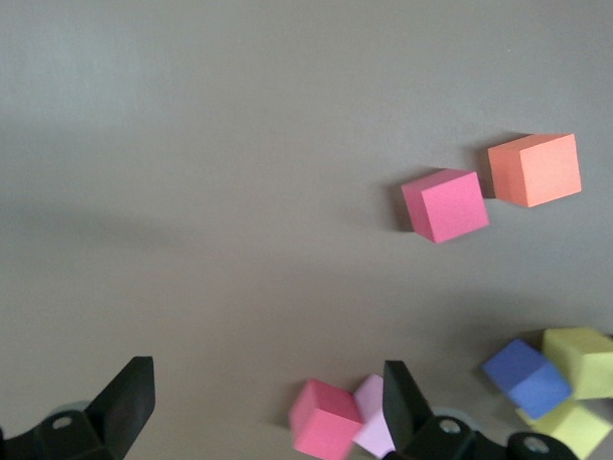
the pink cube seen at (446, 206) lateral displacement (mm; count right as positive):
167
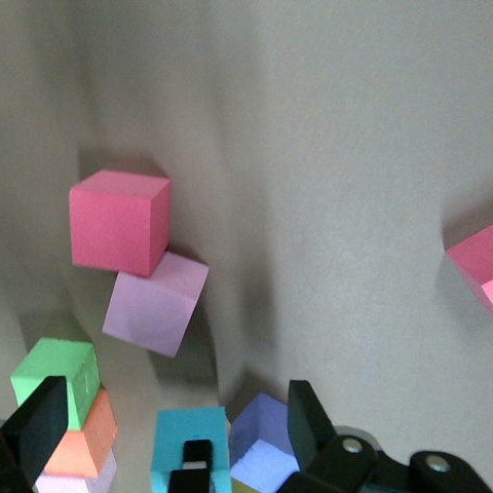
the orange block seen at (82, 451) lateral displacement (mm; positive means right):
-109
